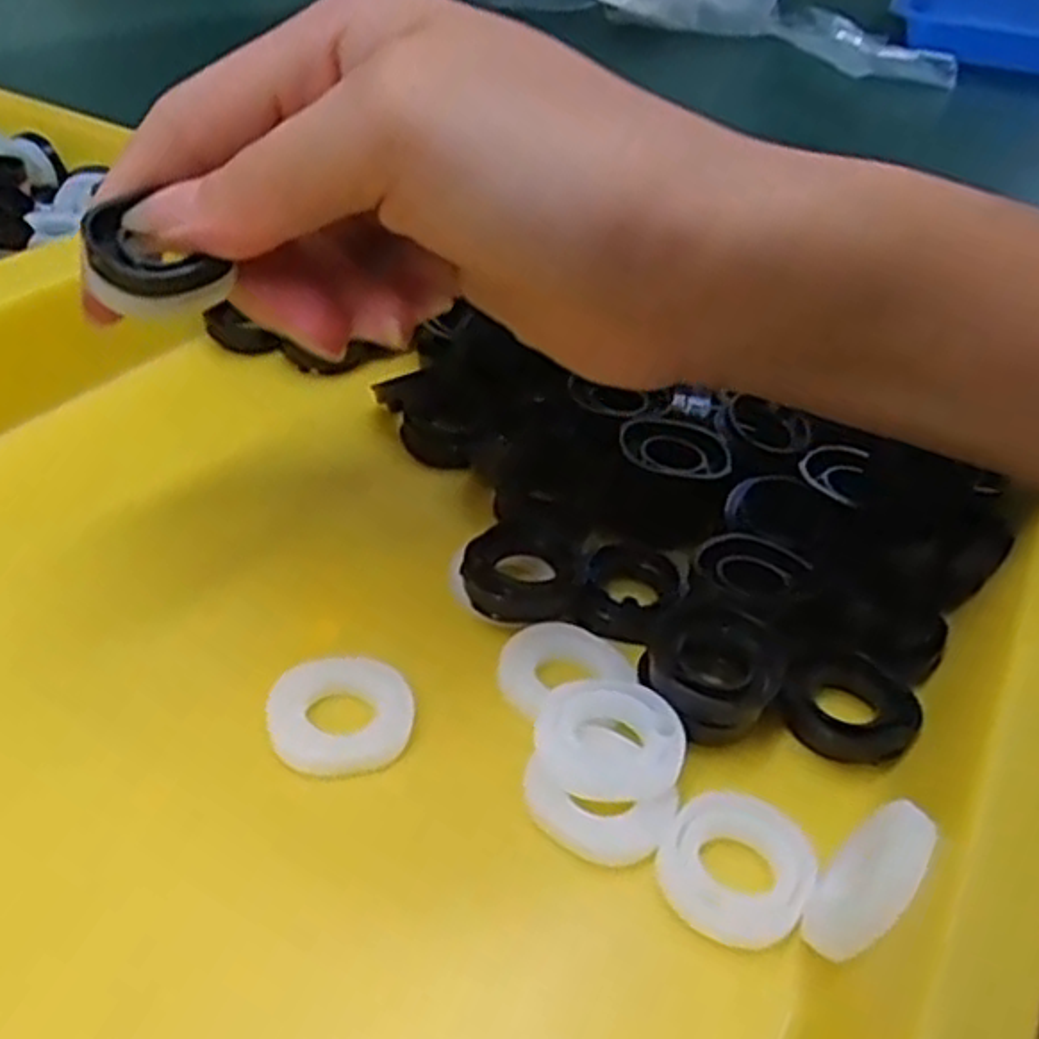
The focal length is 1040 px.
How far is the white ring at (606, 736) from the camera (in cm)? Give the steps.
Edge pixels: (533, 743), (686, 743)
True size ≈ 2.8 cm
Apparent size = 686 - 533 = 153 px
Distance = focal length * true size / apparent size = 1040 * 2.8 / 153 = 19.0 cm
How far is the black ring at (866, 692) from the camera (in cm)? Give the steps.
Edge pixels: (776, 709), (922, 709)
True size ≈ 2.8 cm
Apparent size = 922 - 776 = 146 px
Distance = focal length * true size / apparent size = 1040 * 2.8 / 146 = 19.9 cm
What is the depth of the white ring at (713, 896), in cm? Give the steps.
Edge pixels: (664, 837), (803, 907)
True size ≈ 2.6 cm
Apparent size = sqrt((803 - 664)^2 + (907 - 837)^2) = 156 px
Distance = focal length * true size / apparent size = 1040 * 2.6 / 156 = 17.3 cm
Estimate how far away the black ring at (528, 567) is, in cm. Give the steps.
Edge pixels: (459, 571), (581, 571)
True size ≈ 2.6 cm
Apparent size = 581 - 459 = 122 px
Distance = focal length * true size / apparent size = 1040 * 2.6 / 122 = 22.2 cm
